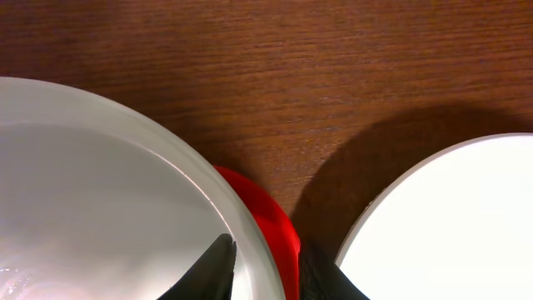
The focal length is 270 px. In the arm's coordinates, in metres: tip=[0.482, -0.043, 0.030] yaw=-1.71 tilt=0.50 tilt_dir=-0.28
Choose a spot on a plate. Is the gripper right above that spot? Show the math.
Plate: at (119, 205)
Where the gripper would land: (261, 241)
Gap right in the picture ≈ -0.059 m
Gap up in the picture ≈ 0.012 m
Picture right, in the arm's axes = (cos(yaw), sin(yaw)) = (cos(-1.71), sin(-1.71)) = (-0.139, -0.990)
Picture up, in the arm's axes = (-sin(yaw), cos(yaw)) = (0.990, -0.139)
Move = gap right × picture right + gap up × picture up = -0.059 × (-0.139, -0.990) + 0.012 × (0.990, -0.139) = (0.020, 0.057) m
Goal = tip + move = (0.482, -0.043) + (0.020, 0.057) = (0.502, 0.014) m
Distance to move = √(0.020² + 0.057²) = 0.060 m
Lined up (within 0.02 m)? 0.060 ≥ 0.02, so no
